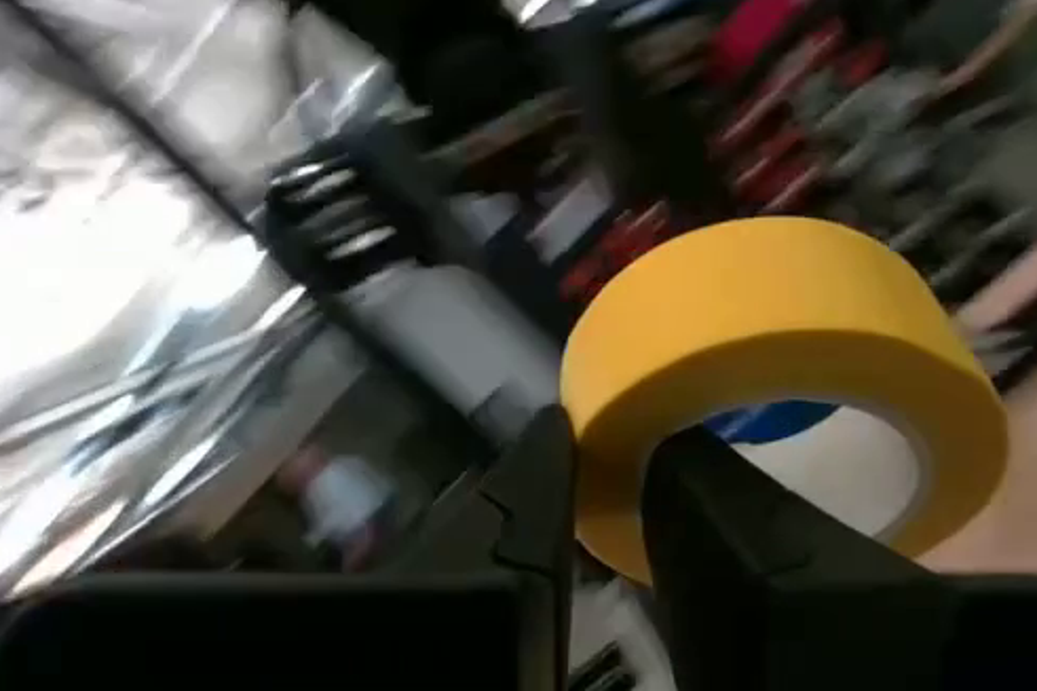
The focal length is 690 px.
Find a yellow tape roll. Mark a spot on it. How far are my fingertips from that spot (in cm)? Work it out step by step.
Where the fingertips would meet: at (603, 431), depth ≈ 10.9 cm
Yellow tape roll: at (771, 309), depth ≈ 8.4 cm
Forward = object depth − fingertip depth = 8.4 − 10.9 = -2.5 cm
Right of the fingertips ≈ 1.8 cm
Down from the fingertips ≈ -1.9 cm
Straight-line distance = √(forward² + right² + down²) = √((-2.5)² + 1.8² + (-1.9)²) = 3.6 cm
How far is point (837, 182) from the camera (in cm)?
214.6
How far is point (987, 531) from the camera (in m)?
0.53
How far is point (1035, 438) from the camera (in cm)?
55.6
